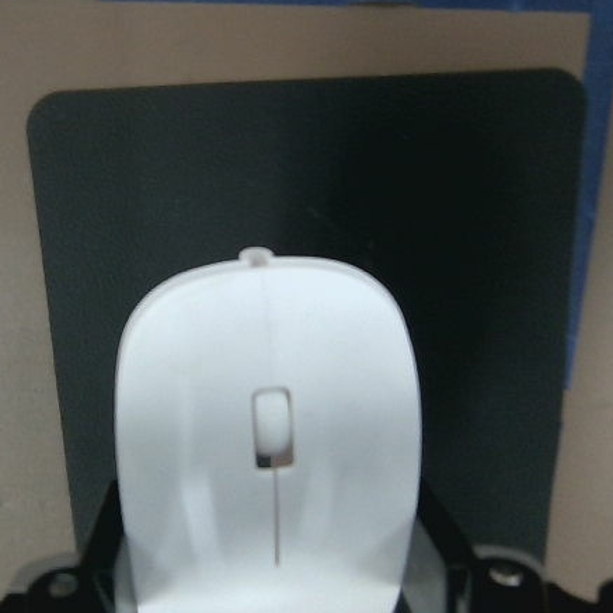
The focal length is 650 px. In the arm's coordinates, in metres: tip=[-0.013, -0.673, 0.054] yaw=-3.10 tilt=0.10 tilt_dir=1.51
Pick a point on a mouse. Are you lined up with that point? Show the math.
Mouse: pixel (267, 410)
Where the gripper would land: (265, 515)
Offset right in the picture ~ 0.000 m
Offset up in the picture ~ 0.037 m
Picture right, in the arm's axes = (cos(yaw), sin(yaw)) = (cos(-3.10), sin(-3.10)) = (-0.999, -0.042)
Picture up, in the arm's axes = (-sin(yaw), cos(yaw)) = (0.042, -0.999)
Move = offset right * picture right + offset up * picture up = 0.000 * (-0.999, -0.042) + 0.037 * (0.042, -0.999) = (0.002, -0.037) m
Goal = tip + move = (-0.013, -0.673) + (0.002, -0.037) = (-0.011, -0.710) m
Distance to move = sqrt(0.002**2 + (-0.037)**2) = 0.037 m
Lined up (within 0.02 m)? 0.037 >= 0.02, so no
